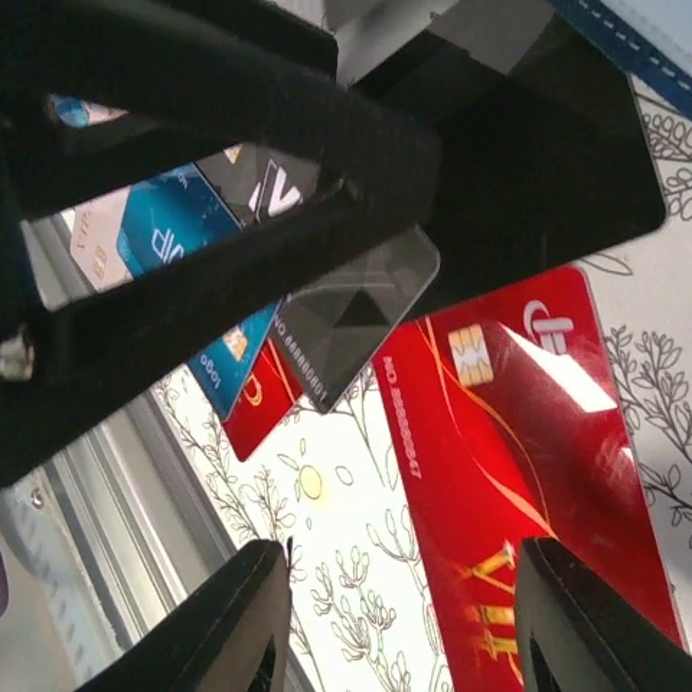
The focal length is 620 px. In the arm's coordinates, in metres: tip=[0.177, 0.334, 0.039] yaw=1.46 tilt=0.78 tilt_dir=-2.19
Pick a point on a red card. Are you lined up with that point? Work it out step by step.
Red card: at (495, 374)
Where the gripper would land if it went straight down: (521, 515)
Error right in the picture ~ -0.005 m
Error up in the picture ~ 0.027 m
Picture right, in the arm's axes = (cos(yaw), sin(yaw)) = (cos(1.46), sin(1.46)) = (0.111, 0.994)
Picture up, in the arm's axes = (-sin(yaw), cos(yaw)) = (-0.994, 0.111)
Move = error right * picture right + error up * picture up = -0.005 * (0.111, 0.994) + 0.027 * (-0.994, 0.111) = (-0.027, -0.002) m
Target = tip + move = (0.177, 0.334) + (-0.027, -0.002) = (0.150, 0.332) m
Distance to move = sqrt((-0.027)**2 + (-0.002)**2) = 0.027 m
Lined up (within 0.02 m)? 0.027 >= 0.02, so no
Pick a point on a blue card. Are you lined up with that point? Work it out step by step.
Blue card: at (176, 215)
Where the gripper would land if it went straight down: (521, 515)
Error right in the picture ~ -0.118 m
Error up in the picture ~ 0.067 m
Picture right, in the arm's axes = (cos(yaw), sin(yaw)) = (cos(1.46), sin(1.46)) = (0.111, 0.994)
Picture up, in the arm's axes = (-sin(yaw), cos(yaw)) = (-0.994, 0.111)
Move = error right * picture right + error up * picture up = -0.118 * (0.111, 0.994) + 0.067 * (-0.994, 0.111) = (-0.080, -0.110) m
Target = tip + move = (0.177, 0.334) + (-0.080, -0.110) = (0.097, 0.224) m
Distance to move = sqrt((-0.080)**2 + (-0.110)**2) = 0.136 m
Lined up (within 0.02 m)? 0.136 >= 0.02, so no
